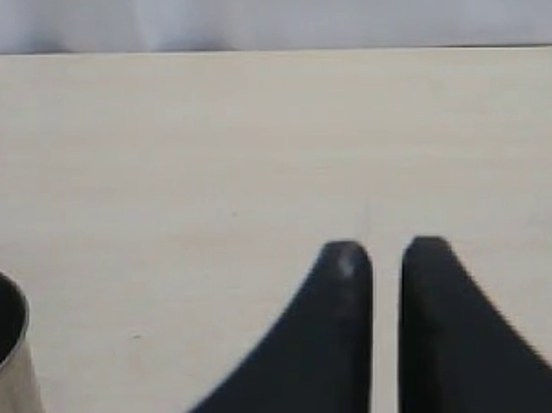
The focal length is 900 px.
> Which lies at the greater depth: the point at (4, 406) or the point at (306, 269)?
The point at (306, 269) sits farther back.
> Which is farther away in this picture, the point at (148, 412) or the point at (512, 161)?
I'd go with the point at (512, 161).
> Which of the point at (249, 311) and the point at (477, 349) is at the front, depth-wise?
It's the point at (477, 349).
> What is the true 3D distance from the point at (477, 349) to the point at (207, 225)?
Roughly 43.3 cm in a straight line.
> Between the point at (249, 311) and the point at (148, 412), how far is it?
roughly 7.3 cm
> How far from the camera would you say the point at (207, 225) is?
I'd estimate 51.6 cm.
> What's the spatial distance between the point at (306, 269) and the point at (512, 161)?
Close to 16.5 cm.
